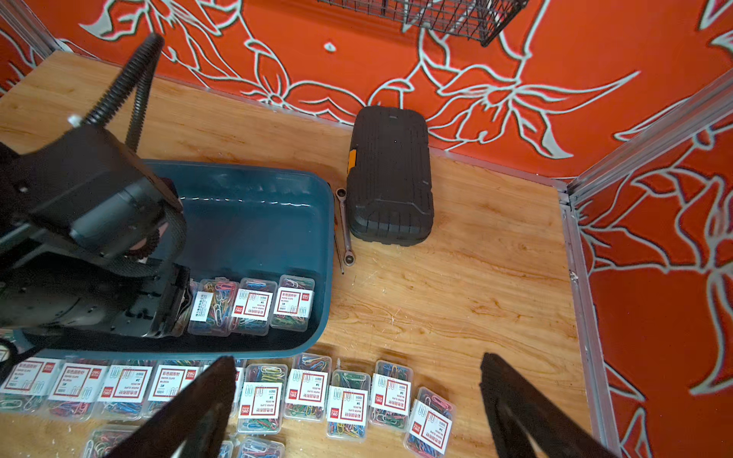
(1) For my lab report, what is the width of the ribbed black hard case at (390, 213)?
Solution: 14.2 cm
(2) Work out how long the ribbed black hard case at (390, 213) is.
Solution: 25.1 cm
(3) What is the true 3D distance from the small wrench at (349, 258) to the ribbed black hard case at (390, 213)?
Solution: 10.0 cm
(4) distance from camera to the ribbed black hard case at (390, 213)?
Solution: 40.0 cm
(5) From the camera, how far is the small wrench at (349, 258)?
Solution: 43.3 cm
